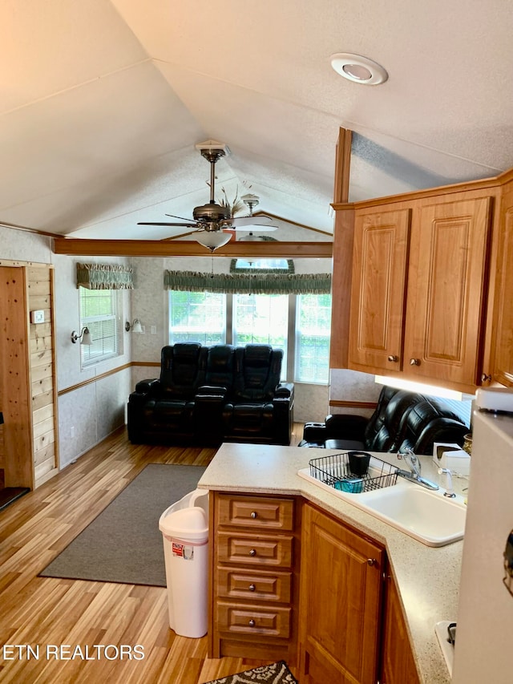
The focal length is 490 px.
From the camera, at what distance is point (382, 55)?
147 centimetres

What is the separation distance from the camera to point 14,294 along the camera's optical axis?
4445 millimetres

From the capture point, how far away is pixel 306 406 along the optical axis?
23.6ft

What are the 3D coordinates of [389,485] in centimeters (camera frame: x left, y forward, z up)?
(-64, 237, -69)

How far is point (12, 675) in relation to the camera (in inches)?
96.2

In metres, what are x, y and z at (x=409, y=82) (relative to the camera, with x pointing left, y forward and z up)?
(-0.49, 1.59, 0.84)

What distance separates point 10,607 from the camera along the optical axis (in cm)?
295

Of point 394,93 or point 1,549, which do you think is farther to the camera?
point 1,549

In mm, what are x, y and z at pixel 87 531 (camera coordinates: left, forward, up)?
(1331, 3885, -1492)

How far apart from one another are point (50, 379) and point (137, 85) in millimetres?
3241

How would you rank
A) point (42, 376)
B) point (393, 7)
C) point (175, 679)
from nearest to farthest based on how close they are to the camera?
point (393, 7) → point (175, 679) → point (42, 376)

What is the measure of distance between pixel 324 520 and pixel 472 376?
92cm

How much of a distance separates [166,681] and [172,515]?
771 millimetres

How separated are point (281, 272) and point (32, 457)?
405 cm

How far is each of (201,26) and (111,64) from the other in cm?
72

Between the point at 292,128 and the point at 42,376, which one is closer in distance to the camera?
the point at 292,128

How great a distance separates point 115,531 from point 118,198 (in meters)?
2.88

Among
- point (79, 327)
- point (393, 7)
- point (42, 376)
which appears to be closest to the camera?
point (393, 7)

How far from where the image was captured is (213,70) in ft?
7.29

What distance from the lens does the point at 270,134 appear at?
115 inches

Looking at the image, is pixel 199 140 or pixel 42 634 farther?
pixel 199 140

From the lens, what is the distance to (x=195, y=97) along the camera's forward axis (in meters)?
2.77

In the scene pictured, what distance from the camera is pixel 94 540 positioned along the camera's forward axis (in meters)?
3.73
